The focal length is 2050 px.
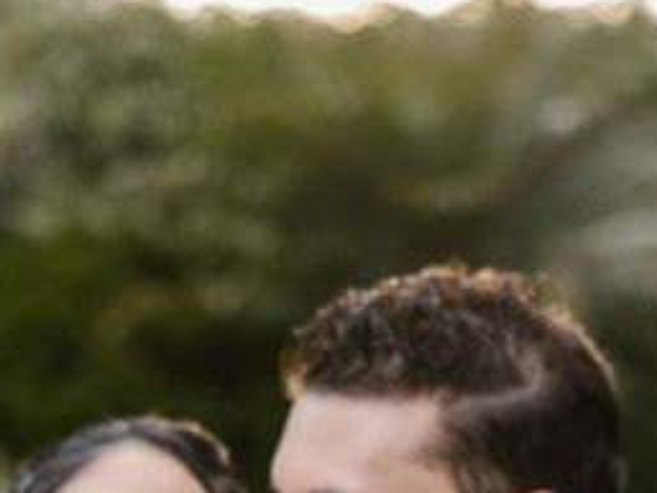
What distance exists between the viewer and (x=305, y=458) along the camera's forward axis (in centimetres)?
233

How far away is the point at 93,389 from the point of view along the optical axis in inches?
344

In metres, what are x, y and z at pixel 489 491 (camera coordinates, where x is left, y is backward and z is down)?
(-0.18, -2.30, 0.27)

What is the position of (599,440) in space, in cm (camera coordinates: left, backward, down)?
(-32, -241, 23)

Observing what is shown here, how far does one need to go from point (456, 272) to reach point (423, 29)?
7.53 meters

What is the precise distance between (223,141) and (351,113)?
0.63 metres

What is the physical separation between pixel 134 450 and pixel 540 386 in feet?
1.86

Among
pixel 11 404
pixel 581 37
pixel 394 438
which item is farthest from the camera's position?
pixel 581 37

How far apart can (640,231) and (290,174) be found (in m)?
1.83

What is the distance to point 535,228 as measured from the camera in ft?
31.6

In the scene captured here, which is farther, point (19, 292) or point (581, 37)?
point (581, 37)

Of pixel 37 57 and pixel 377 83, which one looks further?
pixel 37 57

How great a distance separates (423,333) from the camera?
2370 millimetres

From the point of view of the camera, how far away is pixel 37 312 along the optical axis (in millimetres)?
9123

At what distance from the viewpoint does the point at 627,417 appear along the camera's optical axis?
10182 millimetres

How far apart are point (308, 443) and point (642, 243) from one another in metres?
7.81

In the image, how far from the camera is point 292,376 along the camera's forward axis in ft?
8.24

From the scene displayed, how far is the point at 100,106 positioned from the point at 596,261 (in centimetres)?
305

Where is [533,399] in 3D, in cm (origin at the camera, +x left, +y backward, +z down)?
(-23, -234, 17)

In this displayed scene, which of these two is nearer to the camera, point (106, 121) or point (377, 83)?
point (377, 83)

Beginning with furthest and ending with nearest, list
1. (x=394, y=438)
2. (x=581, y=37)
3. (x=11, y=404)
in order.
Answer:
(x=581, y=37), (x=11, y=404), (x=394, y=438)

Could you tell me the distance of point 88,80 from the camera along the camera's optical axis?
449 inches

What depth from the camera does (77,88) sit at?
11.4 metres
